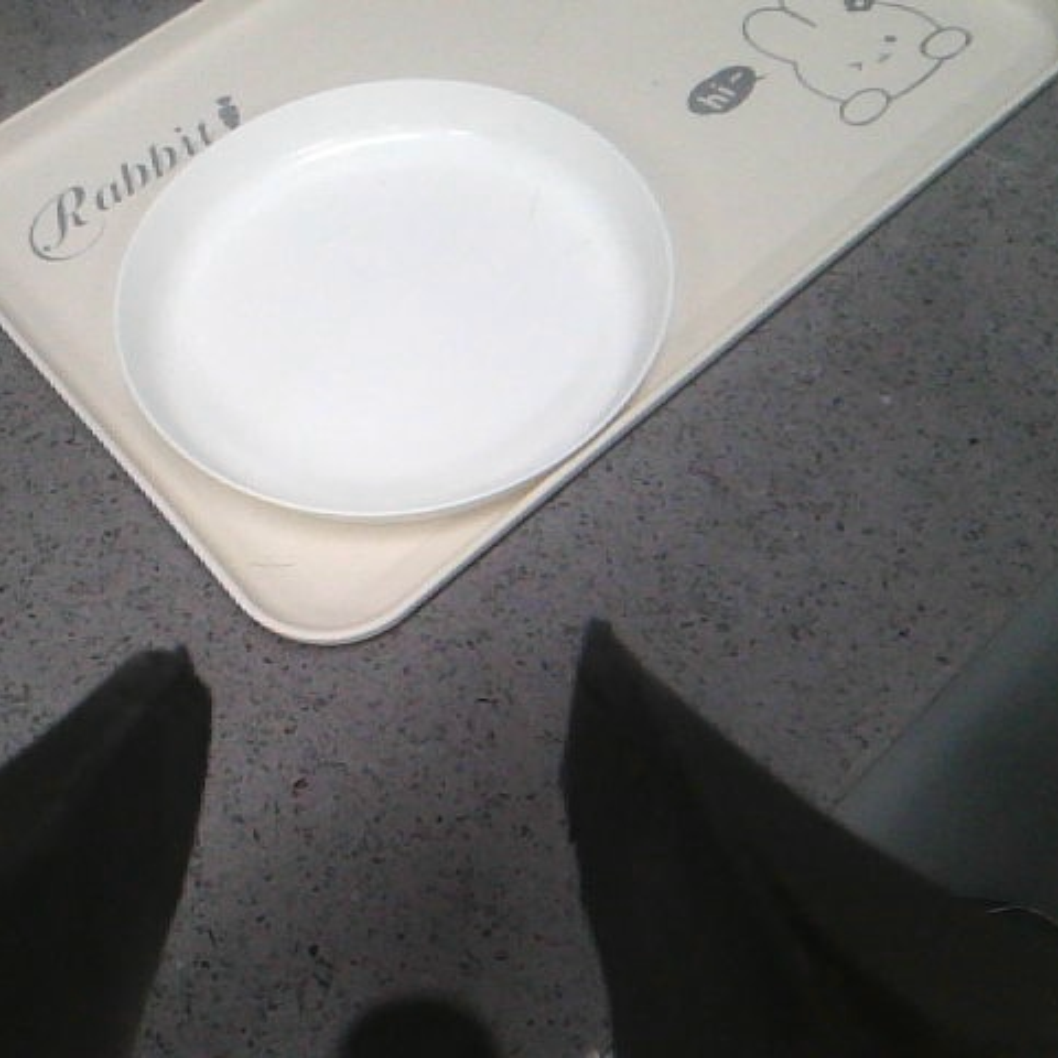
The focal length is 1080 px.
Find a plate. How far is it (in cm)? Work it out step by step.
Pixel: (391, 289)
Edge pixels: (115, 322), (670, 276)
Apparent span = sqrt((670 - 115)**2 + (322 - 276)**2) = 557 px
Physical span ~ 18.2 cm
Depth = focal length * physical span / apparent span = 1080 * 18.2 / 557 = 35.3 cm
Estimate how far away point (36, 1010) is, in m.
0.078
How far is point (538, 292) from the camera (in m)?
0.366
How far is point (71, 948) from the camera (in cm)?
8.4
